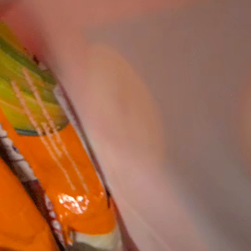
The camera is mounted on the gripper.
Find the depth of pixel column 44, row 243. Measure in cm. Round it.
Roughly 10 centimetres from the viewpoint.
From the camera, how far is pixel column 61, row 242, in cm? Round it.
The depth is 11 centimetres.
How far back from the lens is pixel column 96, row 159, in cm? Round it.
Roughly 12 centimetres.
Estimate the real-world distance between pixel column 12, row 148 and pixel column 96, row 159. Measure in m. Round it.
Around 0.03 metres, point to point.
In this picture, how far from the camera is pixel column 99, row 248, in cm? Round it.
Close to 12 centimetres.
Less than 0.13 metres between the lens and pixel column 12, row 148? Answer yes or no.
yes
